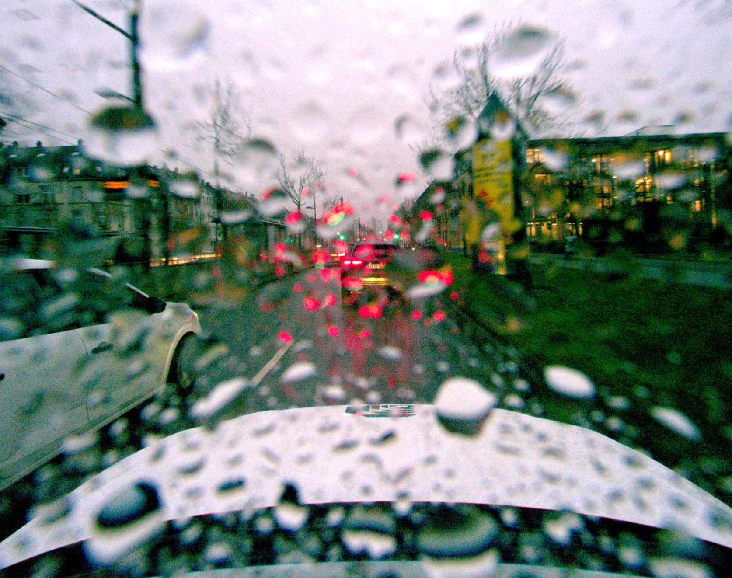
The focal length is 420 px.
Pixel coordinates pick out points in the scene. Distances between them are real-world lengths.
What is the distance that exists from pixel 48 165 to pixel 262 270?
56.1 meters

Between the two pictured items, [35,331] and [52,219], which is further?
[52,219]

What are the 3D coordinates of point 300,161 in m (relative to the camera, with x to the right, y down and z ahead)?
(-4.85, -9.36, 30.70)

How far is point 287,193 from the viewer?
31.0 meters

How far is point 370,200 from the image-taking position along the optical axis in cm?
1022

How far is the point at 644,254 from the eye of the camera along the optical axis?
20896 millimetres

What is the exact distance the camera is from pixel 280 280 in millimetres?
18258

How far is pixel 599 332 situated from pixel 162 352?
17.6 feet

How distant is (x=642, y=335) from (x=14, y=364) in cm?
648

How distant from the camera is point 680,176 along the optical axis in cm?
2570

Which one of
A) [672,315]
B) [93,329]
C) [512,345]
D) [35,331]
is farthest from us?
[672,315]

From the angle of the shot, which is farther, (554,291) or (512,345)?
(554,291)

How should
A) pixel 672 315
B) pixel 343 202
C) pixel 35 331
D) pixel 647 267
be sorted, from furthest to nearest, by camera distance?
pixel 343 202 → pixel 647 267 → pixel 672 315 → pixel 35 331

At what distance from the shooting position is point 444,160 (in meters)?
18.9

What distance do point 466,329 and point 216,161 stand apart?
491 inches

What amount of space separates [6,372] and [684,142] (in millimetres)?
70985

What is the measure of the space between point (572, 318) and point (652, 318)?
1.11m

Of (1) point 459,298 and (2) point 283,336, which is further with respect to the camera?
(1) point 459,298

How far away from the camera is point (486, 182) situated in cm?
1056

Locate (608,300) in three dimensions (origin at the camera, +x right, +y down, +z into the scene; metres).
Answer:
(4.92, 0.21, 8.57)

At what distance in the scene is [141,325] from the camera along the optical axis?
3742 mm

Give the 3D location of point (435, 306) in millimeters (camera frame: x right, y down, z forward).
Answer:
(1690, 389, 10291)

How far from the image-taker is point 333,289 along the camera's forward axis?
34.1 feet
